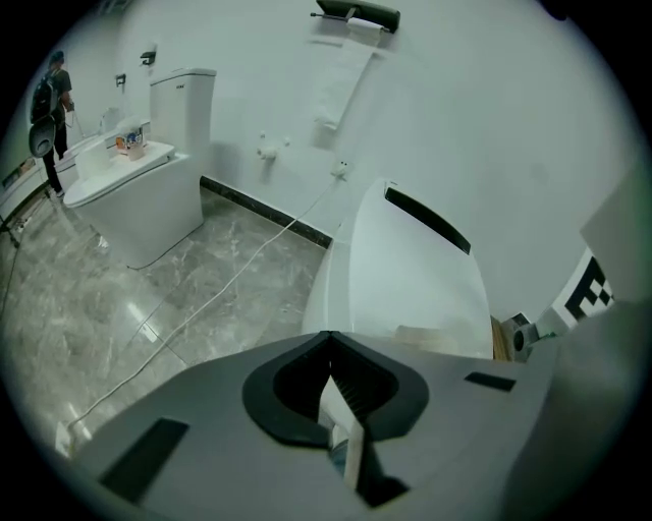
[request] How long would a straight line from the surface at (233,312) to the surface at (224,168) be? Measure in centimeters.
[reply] About 82.9 cm, straight-line.
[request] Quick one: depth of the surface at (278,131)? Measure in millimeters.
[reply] It's 547 mm away.
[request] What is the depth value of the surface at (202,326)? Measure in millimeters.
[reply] The camera is 427 mm from the surface at (202,326).
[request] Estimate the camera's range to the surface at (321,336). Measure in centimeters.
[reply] The depth is 9.9 cm.
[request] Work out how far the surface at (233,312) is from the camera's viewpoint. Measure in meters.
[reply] The camera is 0.503 m from the surface at (233,312).
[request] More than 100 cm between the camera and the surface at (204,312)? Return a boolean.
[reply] false
